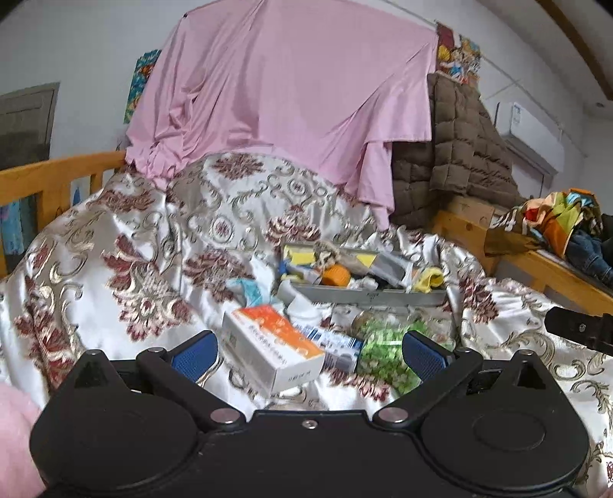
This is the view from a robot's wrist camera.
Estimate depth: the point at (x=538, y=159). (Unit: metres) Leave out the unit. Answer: 1.466
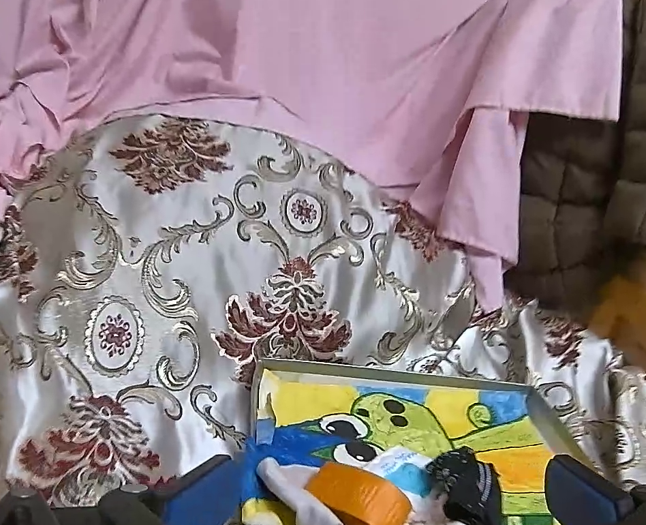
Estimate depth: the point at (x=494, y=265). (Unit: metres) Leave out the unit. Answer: 0.786
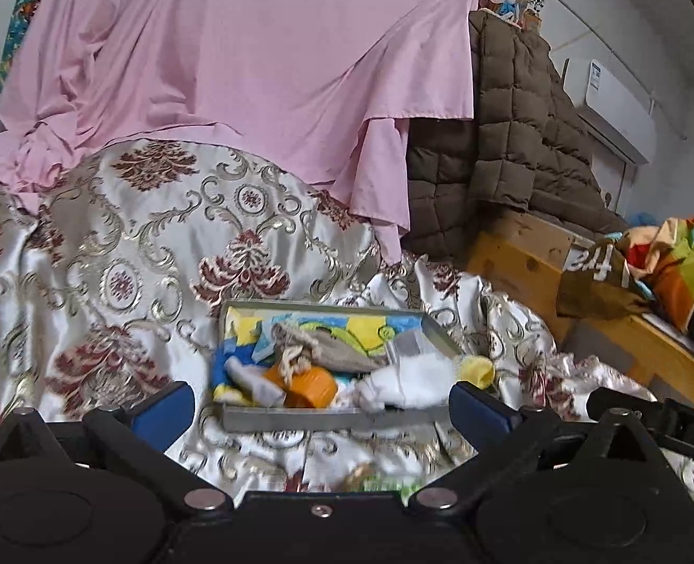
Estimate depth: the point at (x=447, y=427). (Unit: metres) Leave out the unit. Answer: 0.461
